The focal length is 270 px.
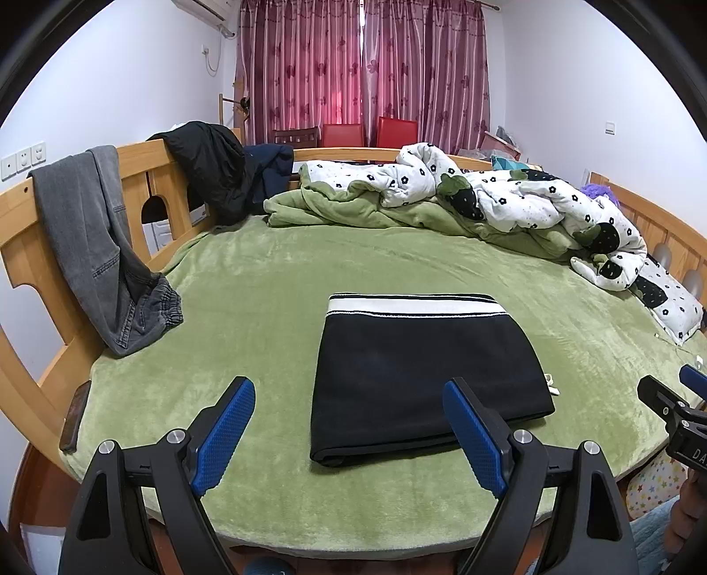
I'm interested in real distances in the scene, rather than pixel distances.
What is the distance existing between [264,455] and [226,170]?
0.897 meters

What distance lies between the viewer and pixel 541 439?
27.5 centimetres

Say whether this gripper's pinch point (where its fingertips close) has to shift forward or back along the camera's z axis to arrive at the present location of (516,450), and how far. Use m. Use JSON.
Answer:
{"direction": "back", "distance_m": 0.066}

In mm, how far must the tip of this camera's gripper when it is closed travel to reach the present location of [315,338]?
332

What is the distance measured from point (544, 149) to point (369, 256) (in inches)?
79.73

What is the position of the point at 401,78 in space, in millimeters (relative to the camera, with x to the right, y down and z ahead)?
(468, -2032, 1759)

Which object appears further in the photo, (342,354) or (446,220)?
(446,220)

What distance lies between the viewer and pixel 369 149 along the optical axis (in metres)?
1.026

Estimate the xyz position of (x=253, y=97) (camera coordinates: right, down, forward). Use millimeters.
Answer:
(-884, -1934, 1846)

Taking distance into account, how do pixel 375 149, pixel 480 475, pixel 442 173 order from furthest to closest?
pixel 375 149
pixel 442 173
pixel 480 475

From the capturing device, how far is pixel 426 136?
208.0 centimetres

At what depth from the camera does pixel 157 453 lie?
6.0 centimetres

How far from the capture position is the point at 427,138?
209.3 centimetres

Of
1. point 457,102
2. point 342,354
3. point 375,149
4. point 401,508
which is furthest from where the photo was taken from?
point 457,102

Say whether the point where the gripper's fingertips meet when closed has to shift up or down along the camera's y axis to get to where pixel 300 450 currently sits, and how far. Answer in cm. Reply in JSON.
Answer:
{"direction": "down", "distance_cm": 13.4}

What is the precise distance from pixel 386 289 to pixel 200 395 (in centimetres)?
42.0

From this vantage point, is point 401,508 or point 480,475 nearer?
point 480,475

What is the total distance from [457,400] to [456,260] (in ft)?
2.218

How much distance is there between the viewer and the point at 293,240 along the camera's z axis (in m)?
0.818

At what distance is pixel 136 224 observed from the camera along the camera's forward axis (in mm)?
524

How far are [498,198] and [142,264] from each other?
1.006 meters

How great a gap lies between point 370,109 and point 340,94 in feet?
1.002

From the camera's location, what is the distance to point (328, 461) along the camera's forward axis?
255 mm

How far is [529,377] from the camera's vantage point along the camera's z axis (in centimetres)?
31.9

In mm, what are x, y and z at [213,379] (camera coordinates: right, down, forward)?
(-209, 110, 372)

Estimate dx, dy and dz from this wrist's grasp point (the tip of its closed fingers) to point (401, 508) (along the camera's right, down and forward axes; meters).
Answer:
(0.055, 0.179, 0.098)

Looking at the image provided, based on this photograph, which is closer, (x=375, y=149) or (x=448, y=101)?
(x=375, y=149)
